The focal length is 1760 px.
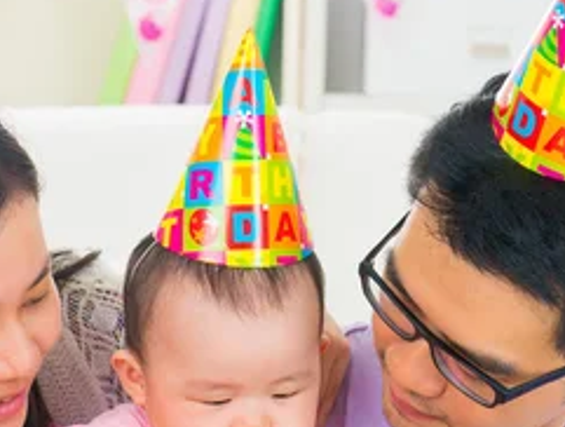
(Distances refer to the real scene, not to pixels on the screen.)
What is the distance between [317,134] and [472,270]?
1123 millimetres

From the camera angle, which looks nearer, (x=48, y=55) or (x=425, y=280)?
(x=425, y=280)

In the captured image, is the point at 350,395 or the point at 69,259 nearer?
the point at 350,395

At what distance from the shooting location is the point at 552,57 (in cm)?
132

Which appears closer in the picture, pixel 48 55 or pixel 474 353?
pixel 474 353

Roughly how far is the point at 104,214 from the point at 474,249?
1.11 m

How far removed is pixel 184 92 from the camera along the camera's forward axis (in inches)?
128

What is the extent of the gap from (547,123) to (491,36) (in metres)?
1.96

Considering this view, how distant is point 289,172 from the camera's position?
57.9 inches

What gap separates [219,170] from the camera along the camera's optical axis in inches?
57.1

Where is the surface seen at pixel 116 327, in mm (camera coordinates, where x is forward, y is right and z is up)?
(1814, -172, -118)

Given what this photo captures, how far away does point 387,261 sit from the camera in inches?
55.7

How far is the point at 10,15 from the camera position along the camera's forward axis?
134 inches

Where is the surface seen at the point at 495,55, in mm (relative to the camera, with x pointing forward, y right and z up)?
(3266, 393, 292)

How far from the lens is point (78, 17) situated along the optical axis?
342 centimetres

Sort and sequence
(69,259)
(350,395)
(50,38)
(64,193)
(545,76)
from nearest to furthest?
(545,76) → (350,395) → (69,259) → (64,193) → (50,38)

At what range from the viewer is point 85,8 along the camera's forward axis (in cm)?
342

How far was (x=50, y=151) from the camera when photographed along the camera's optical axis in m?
2.37

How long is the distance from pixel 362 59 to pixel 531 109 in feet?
7.44

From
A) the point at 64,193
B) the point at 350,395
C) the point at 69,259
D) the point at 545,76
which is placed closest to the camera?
the point at 545,76

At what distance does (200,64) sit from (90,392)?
150cm

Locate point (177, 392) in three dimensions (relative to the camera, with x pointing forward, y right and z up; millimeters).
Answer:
(1494, -90, -153)

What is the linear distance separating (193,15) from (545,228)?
1.98 metres
